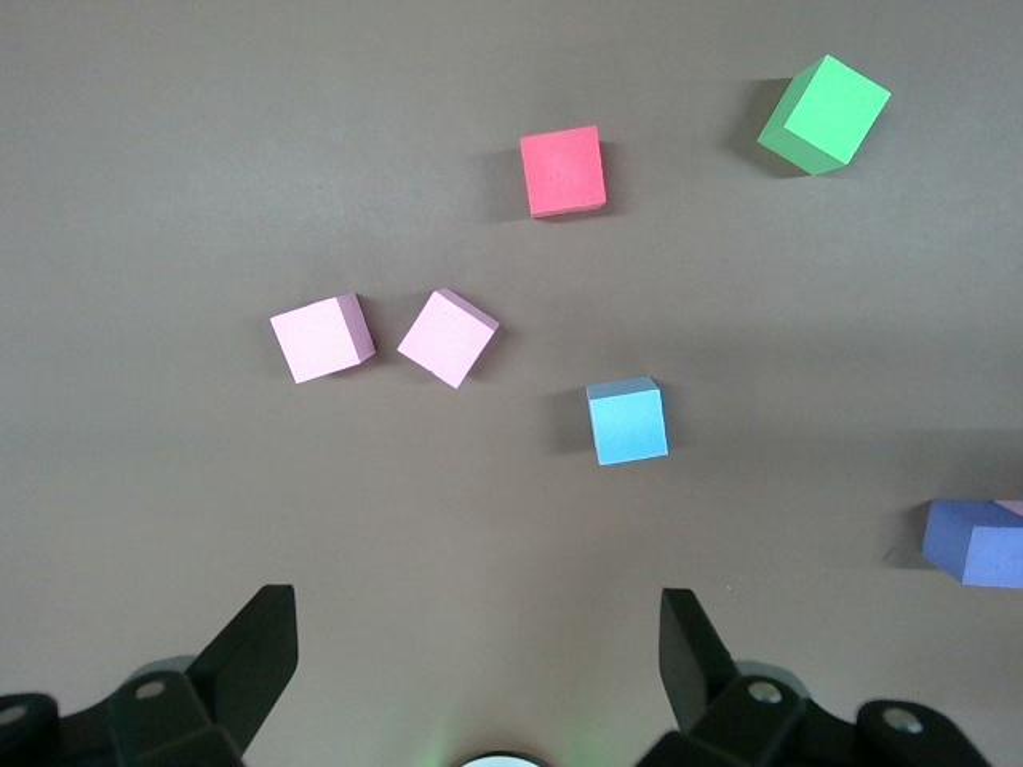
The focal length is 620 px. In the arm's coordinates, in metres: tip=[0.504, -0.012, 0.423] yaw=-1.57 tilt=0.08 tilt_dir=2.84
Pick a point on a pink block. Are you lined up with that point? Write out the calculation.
Pink block: pixel (449, 334)
Where the gripper would land: (517, 379)
Error right in the image ≈ -0.053 m
Error up in the image ≈ 0.049 m
Image right, in the arm's axes = (cos(yaw), sin(yaw)) = (cos(-1.57), sin(-1.57)) = (0.001, -1.000)
Image up, in the arm's axes = (-sin(yaw), cos(yaw)) = (1.000, 0.001)
Move = error right · image right + error up · image up = -0.053 · (0.001, -1.000) + 0.049 · (1.000, 0.001) = (0.049, 0.053) m
New position = tip + move = (0.504, -0.012) + (0.049, 0.053) = (0.553, 0.041) m
Distance to move = √(0.049² + 0.053²) = 0.072 m
Lined up (within 0.02 m)? 0.072 ≥ 0.02, so no
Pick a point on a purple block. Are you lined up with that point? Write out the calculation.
Purple block: pixel (325, 339)
Where the gripper would land: (517, 379)
Error right in the image ≈ -0.159 m
Error up in the image ≈ 0.047 m
Image right, in the arm's axes = (cos(yaw), sin(yaw)) = (cos(-1.57), sin(-1.57)) = (0.001, -1.000)
Image up, in the arm's axes = (-sin(yaw), cos(yaw)) = (1.000, 0.001)
Move = error right · image right + error up · image up = -0.159 · (0.001, -1.000) + 0.047 · (1.000, 0.001) = (0.047, 0.159) m
New position = tip + move = (0.504, -0.012) + (0.047, 0.159) = (0.551, 0.147) m
Distance to move = √(0.047² + 0.159²) = 0.166 m
Lined up (within 0.02 m)? 0.166 ≥ 0.02, so no
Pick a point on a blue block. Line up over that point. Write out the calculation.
Blue block: pixel (627, 411)
Where the gripper would land: (517, 379)
Error right in the image ≈ 0.096 m
Error up in the image ≈ -0.020 m
Image right, in the arm's axes = (cos(yaw), sin(yaw)) = (cos(-1.57), sin(-1.57)) = (0.001, -1.000)
Image up, in the arm's axes = (-sin(yaw), cos(yaw)) = (1.000, 0.001)
Move = error right · image right + error up · image up = 0.096 · (0.001, -1.000) + (-0.020) · (1.000, 0.001) = (-0.020, -0.096) m
New position = tip + move = (0.504, -0.012) + (-0.020, -0.096) = (0.484, -0.108) m
Distance to move = √((-0.020)² + (-0.096)²) = 0.098 m
Lined up to begin with (within 0.02 m)? 0.098 ≥ 0.02, so no
